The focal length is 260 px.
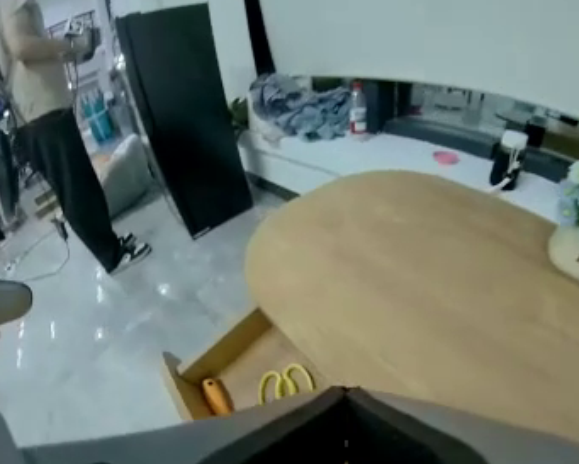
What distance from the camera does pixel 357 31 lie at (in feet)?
2.808

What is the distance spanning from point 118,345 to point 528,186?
1.562m

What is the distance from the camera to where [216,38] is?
1.417 m

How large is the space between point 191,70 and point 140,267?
96.2 centimetres

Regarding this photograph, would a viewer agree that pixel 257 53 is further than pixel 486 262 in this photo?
Yes

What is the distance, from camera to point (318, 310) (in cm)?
31.6

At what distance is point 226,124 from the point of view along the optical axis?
1.268 meters

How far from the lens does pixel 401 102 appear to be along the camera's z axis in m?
1.055

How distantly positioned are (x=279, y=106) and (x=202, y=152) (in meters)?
0.426

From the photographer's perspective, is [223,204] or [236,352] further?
[223,204]

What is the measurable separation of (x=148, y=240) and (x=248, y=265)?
1.309 m

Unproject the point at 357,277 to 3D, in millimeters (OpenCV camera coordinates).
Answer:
(94, 64, 345)

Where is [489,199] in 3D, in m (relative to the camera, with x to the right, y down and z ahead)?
(0.412, -0.080, 0.434)

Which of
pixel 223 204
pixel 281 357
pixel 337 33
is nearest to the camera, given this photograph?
pixel 281 357

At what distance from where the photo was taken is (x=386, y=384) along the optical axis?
21.8 cm

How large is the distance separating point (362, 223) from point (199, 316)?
0.775 meters

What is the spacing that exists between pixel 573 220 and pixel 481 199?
0.240m

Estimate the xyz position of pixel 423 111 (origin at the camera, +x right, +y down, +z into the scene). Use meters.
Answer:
(0.642, -0.628, 1.124)

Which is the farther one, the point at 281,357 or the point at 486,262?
the point at 281,357

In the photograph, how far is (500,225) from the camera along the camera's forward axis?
36.6 centimetres

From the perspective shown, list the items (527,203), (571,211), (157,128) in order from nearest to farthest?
(571,211) < (527,203) < (157,128)

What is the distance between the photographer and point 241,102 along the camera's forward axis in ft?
4.879

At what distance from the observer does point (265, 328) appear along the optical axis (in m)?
0.436
